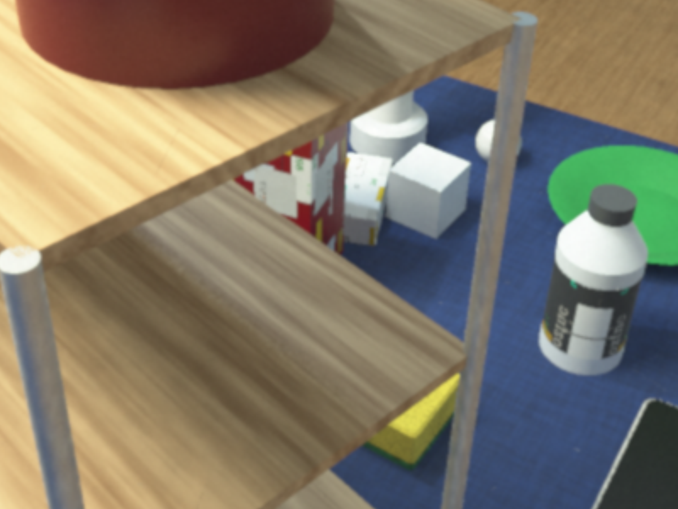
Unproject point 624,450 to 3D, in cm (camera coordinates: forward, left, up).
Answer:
(69.2, -18.4, -12.5)

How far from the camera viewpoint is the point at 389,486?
67.5 cm

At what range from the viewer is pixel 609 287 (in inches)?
27.60

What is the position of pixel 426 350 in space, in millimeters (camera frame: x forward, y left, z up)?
(384, -31, -34)

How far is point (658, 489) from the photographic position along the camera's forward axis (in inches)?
26.32

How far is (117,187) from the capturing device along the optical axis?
23.3 cm

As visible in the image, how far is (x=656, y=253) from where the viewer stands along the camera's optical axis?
2.791 ft

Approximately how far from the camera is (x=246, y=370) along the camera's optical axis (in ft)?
1.228

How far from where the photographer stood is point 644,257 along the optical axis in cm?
70.6

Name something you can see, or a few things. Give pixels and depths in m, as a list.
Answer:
- phone (663, 504): 0.660 m
- cube (427, 190): 0.842 m
- bottle (594, 284): 0.701 m

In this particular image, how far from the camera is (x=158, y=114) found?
256 mm

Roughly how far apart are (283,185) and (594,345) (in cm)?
24.0
